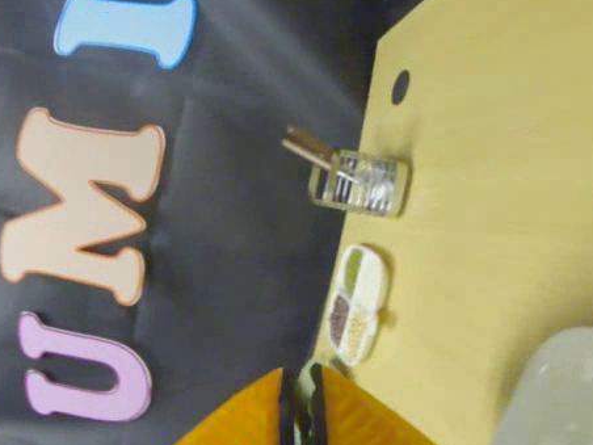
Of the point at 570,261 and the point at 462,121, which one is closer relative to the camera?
the point at 570,261

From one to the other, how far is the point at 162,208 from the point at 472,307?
625 mm

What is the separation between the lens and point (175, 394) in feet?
2.757

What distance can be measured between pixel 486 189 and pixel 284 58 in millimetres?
560

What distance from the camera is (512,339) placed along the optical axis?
0.286m

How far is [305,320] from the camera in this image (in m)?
0.859

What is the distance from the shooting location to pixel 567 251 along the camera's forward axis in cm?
24.8

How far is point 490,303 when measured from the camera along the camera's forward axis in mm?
327

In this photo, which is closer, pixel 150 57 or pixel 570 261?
pixel 570 261

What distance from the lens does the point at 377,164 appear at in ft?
1.688

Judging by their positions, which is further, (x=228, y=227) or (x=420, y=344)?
(x=228, y=227)

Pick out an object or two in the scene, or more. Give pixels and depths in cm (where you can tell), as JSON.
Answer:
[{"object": "leafy greens", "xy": [307, 381]}, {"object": "clear glass", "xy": [362, 180]}, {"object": "small oval dish", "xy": [358, 306], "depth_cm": 58.5}]

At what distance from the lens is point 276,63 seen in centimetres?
78.3

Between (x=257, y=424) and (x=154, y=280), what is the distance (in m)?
0.762

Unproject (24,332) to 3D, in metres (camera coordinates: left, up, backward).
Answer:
(0.599, -0.283, -0.783)

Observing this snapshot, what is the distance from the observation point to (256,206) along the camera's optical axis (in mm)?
827

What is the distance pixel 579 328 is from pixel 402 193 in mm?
334

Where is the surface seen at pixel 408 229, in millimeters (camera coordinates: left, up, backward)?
(-139, -10, -522)
